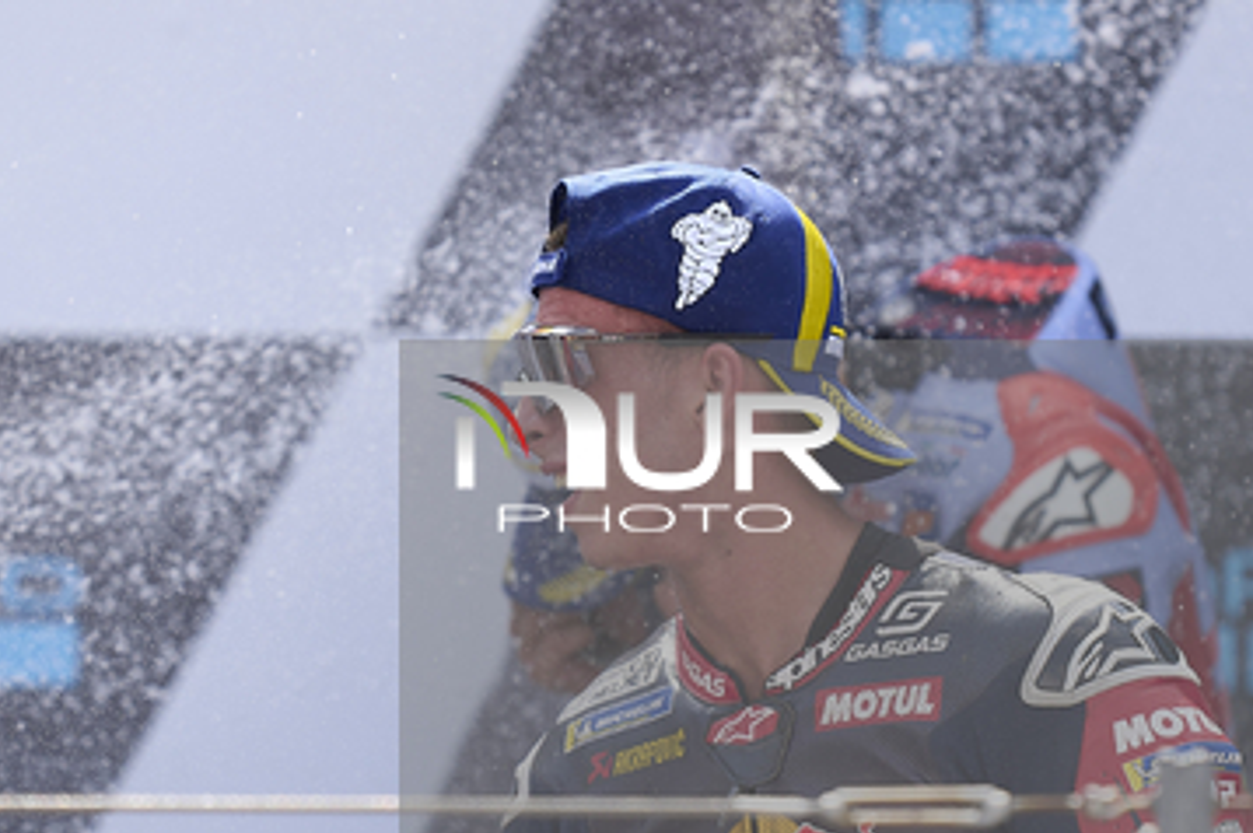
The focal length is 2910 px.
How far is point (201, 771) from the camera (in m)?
2.100
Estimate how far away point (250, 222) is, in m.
2.116
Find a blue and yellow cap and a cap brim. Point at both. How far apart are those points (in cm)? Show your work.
Blue and yellow cap: at (719, 281), depth: about 172.7 cm
Cap brim: at (855, 421), depth: about 177.9 cm
Gap across the image: about 11.9 cm
Depth gap = 177.9 - 172.7 = 5.2 cm
Distance = sqrt(gap across the image^2 + depth gap^2) = sqrt(11.9^2 + 5.2^2) = 13.0 cm
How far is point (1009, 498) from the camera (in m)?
2.082
